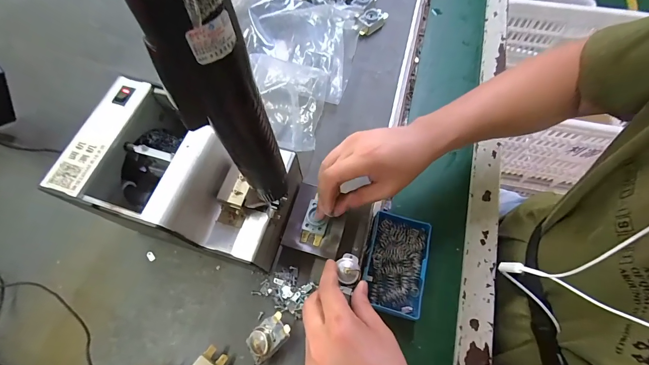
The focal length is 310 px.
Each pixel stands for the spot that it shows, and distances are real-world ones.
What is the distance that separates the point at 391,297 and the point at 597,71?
0.32 m

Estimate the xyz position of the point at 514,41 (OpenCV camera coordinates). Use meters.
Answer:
(0.535, -0.398, 0.879)

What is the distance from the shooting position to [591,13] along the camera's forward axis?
0.78 metres

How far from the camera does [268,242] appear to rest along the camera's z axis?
336 mm

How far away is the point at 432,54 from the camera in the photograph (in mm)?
529

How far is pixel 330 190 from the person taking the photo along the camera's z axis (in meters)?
0.30

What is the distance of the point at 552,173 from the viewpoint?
835 mm

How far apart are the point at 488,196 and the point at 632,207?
165 mm

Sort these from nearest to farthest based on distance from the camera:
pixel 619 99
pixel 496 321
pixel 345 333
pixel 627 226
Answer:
pixel 345 333 < pixel 627 226 < pixel 619 99 < pixel 496 321

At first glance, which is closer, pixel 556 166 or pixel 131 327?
pixel 131 327

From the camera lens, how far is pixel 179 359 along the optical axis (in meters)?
0.34

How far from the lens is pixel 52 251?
1.259 feet

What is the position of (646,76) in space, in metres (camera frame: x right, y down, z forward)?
(0.292, -0.096, 0.283)

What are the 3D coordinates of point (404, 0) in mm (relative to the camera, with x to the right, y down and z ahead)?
(138, -316, 538)

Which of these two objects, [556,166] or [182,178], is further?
[556,166]

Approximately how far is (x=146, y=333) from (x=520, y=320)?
42.4 cm

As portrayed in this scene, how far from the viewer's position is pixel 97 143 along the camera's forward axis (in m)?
0.27

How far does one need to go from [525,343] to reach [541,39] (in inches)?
33.34

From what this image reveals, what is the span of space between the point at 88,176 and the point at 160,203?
0.242 ft

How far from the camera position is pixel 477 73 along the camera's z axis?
520 mm

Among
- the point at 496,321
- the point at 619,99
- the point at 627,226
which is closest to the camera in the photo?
the point at 627,226

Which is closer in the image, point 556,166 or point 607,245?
point 607,245

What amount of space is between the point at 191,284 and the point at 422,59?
483mm
